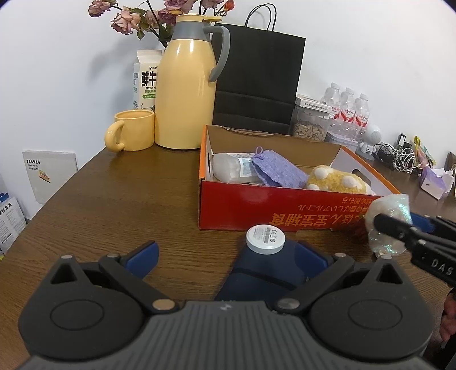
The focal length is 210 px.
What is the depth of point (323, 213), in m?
0.26
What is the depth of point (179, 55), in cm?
36.5
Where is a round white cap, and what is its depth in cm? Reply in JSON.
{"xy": [265, 239], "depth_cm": 21.0}
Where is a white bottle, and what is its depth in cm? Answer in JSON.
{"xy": [361, 107], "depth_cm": 60.1}
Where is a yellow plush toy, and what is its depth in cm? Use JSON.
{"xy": [323, 178], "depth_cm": 30.7}
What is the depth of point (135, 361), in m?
0.03
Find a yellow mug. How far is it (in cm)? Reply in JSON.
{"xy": [132, 133], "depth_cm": 41.4}
